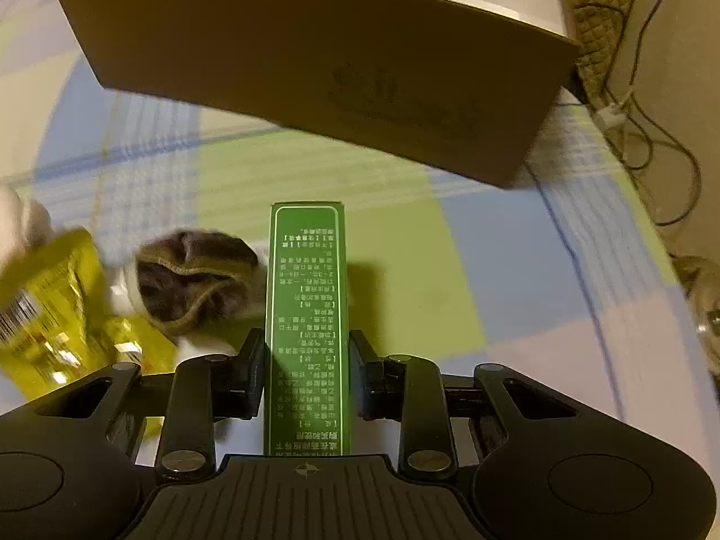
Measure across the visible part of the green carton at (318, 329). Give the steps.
True span ≈ 2.4 cm
Endpoints: (266, 329), (347, 329)
Span in pixels = 347 - 266 = 81 px
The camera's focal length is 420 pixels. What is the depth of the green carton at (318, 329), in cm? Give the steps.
Depth = focal length · true span / span in pixels = 420 · 2.4 / 81 = 12.4 cm
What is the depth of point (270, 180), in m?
0.265
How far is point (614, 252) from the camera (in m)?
0.220
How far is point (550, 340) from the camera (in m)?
0.199
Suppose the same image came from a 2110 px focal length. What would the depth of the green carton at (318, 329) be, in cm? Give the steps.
Depth = focal length · true span / span in pixels = 2110 · 2.4 / 81 = 62.5 cm
